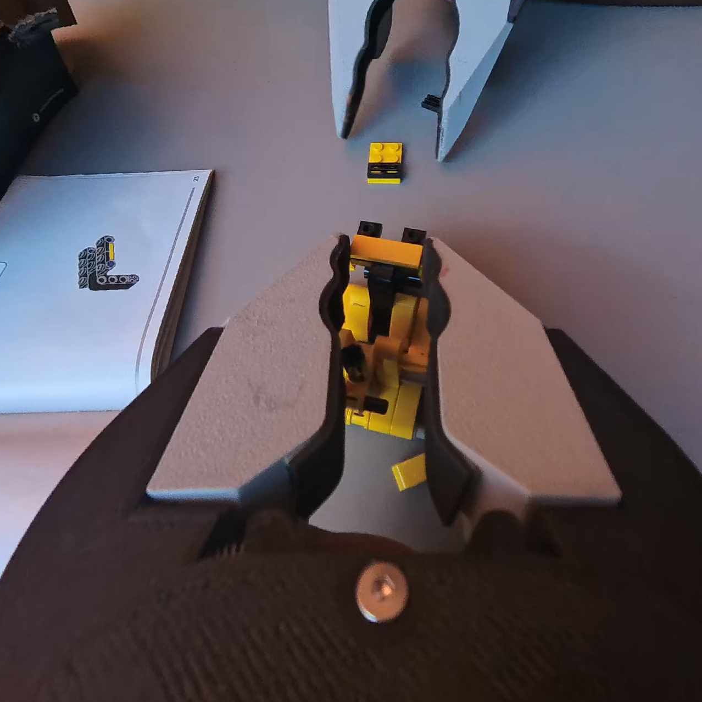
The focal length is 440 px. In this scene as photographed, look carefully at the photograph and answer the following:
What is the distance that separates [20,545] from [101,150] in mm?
231

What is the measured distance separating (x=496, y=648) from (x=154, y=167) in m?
0.25

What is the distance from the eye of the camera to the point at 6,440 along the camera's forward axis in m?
0.17

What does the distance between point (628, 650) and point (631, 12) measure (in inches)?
13.10

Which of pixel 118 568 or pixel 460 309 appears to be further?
pixel 460 309

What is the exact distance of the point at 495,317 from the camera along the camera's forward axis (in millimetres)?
95

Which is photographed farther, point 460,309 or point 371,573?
point 460,309

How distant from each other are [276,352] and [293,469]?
2.6 cm

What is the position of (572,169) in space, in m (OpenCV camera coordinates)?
(0.109, -0.089, 0.197)

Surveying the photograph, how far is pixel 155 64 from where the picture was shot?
25.5cm

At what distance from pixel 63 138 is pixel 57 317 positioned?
0.391ft

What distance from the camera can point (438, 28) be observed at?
24.1 centimetres

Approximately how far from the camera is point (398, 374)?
14.1cm

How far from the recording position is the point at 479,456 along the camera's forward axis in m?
0.07

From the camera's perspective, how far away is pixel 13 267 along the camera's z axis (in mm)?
203

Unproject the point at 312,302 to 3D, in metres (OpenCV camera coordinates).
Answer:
(-0.008, -0.012, 0.102)

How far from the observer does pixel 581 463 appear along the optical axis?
0.07 meters

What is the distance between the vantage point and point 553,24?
0.766 ft

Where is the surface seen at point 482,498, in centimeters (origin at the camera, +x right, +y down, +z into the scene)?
(2.1, 2.2, 7.1)

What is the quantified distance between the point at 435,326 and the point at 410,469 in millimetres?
68
